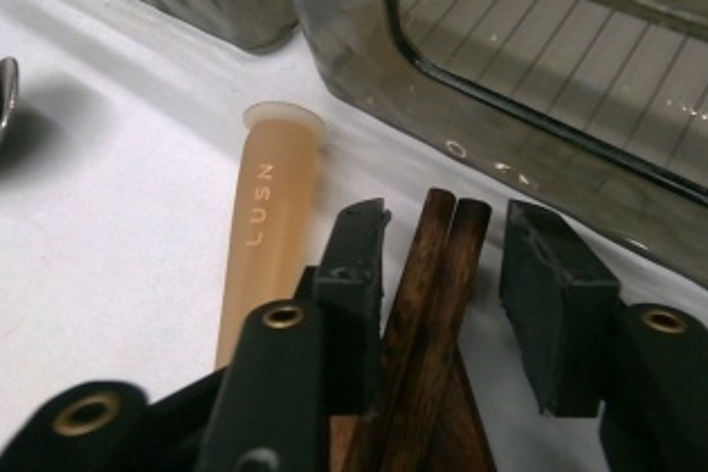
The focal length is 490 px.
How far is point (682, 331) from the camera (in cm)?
6.2
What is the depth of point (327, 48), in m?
0.12
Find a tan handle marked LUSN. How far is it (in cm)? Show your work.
Pixel: (268, 228)
Edge pixels: (229, 232), (307, 243)
Size in pixels = √((307 − 229)² + (243 − 232)²) = 79 px
Actual size ≈ 1.8 cm
Distance = focal length × actual size ÷ size in pixels = 490 × 1.8 ÷ 79 = 11.2 cm
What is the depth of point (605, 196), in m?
0.10
